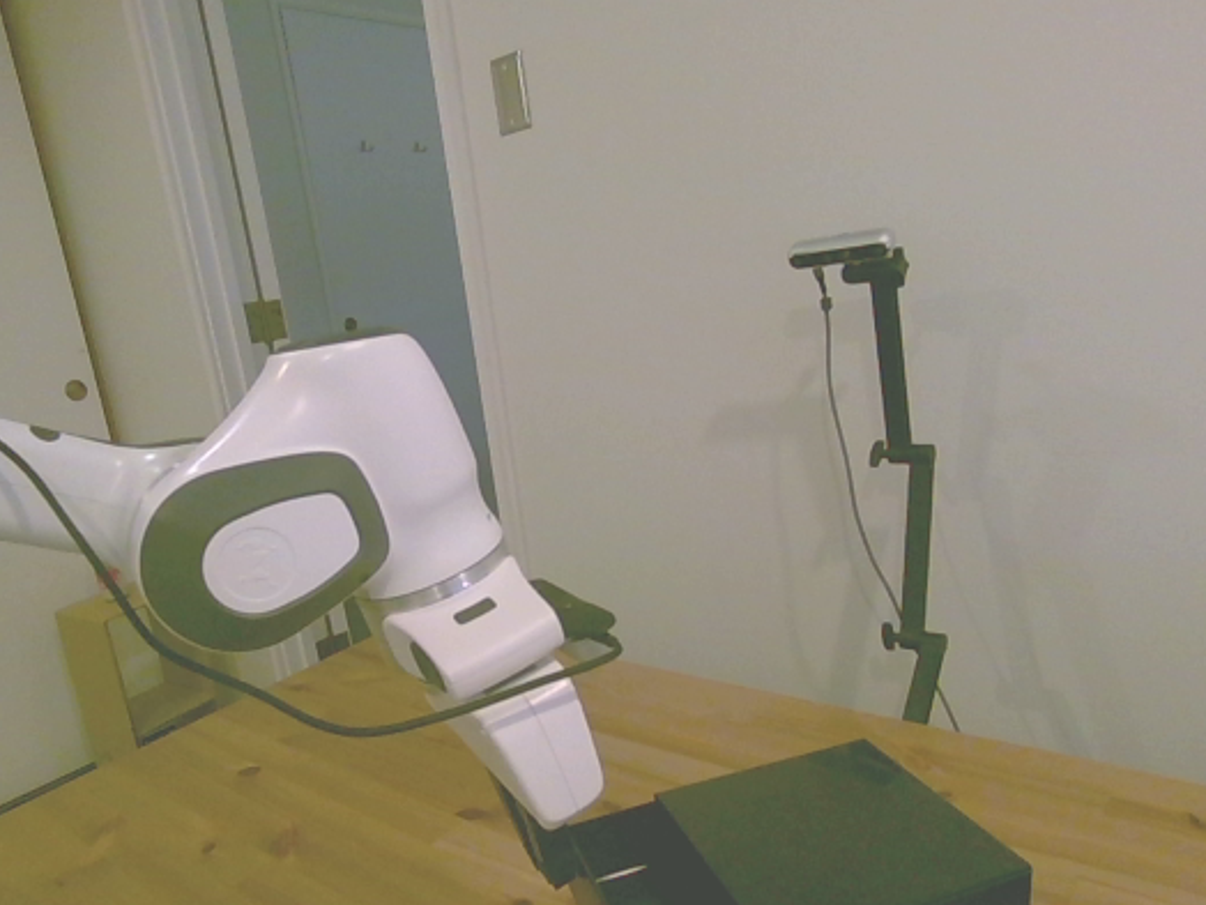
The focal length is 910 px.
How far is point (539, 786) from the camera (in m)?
0.43
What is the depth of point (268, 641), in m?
0.42
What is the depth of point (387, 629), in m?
0.47
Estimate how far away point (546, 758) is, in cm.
43.3
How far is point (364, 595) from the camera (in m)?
0.48
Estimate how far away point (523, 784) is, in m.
0.43
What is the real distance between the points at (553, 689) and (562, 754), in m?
0.03
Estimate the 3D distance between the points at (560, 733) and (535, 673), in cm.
3.1
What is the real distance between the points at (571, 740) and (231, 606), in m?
0.17
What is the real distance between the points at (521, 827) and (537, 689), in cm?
16.6
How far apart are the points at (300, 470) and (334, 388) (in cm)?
4.5
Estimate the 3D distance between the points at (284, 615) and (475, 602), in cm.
9.6
